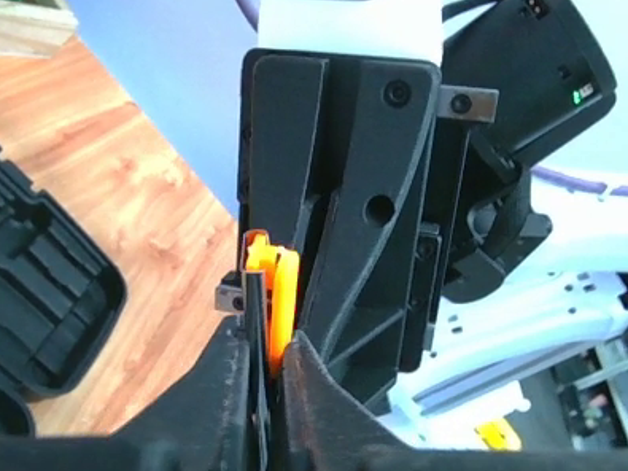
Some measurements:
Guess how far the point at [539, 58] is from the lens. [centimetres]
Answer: ~24.3 cm
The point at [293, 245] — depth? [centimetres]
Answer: ~17.0 cm
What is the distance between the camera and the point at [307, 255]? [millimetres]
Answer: ~178 mm
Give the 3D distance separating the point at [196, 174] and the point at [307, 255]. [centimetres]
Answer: ~58.0 cm
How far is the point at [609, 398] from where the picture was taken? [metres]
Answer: ~4.460 m
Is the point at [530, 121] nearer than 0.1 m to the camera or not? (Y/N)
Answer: N
